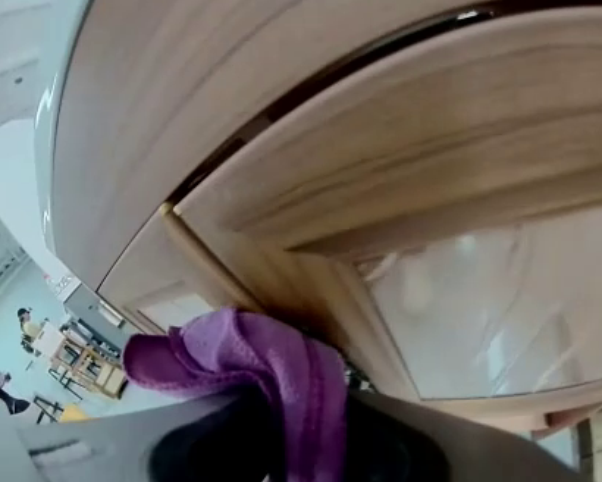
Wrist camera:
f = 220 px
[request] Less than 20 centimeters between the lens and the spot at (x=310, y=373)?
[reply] yes
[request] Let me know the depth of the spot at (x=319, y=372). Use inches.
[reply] 3.4 inches
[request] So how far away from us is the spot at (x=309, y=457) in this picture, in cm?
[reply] 6.5 centimeters
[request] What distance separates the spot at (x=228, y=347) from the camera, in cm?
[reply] 9.0 centimeters
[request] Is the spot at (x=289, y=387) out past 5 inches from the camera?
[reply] no
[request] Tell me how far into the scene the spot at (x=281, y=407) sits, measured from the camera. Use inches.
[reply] 3.0 inches
